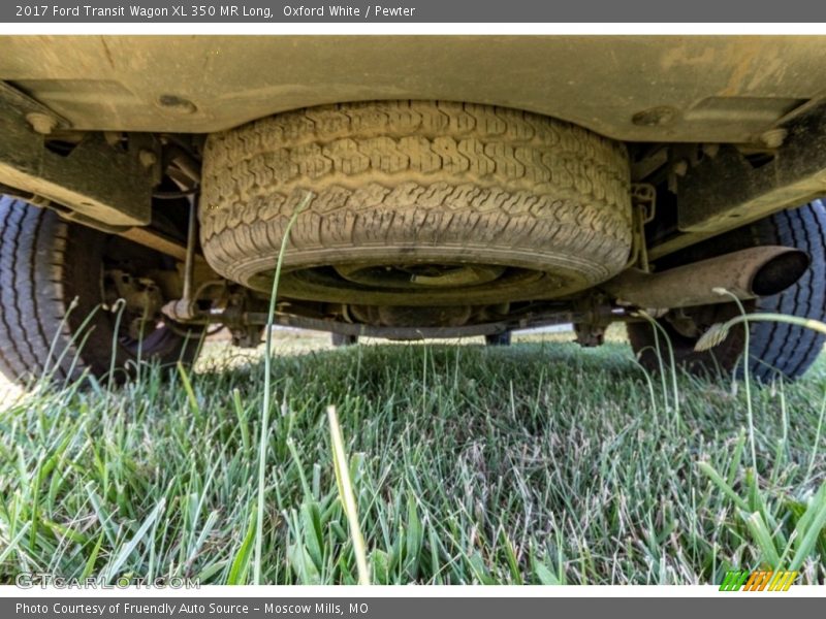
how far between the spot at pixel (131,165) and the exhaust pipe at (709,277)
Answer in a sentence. The distance of the spot at pixel (131,165) from the exhaust pipe at (709,277) is about 1075 mm.
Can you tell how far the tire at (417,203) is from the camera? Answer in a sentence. The z-distance from the camera to the tire at (417,203) is 776 mm.
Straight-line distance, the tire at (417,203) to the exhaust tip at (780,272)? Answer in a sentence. A string stretched from the tire at (417,203) to the exhaust tip at (780,272) would measure 662 mm.
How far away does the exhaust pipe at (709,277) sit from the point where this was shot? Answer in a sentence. The z-distance from the camera to the exhaust pipe at (709,277) is 979 mm.
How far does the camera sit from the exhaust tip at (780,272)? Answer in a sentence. Looking through the camera, the exhaust tip at (780,272) is about 931 mm away.
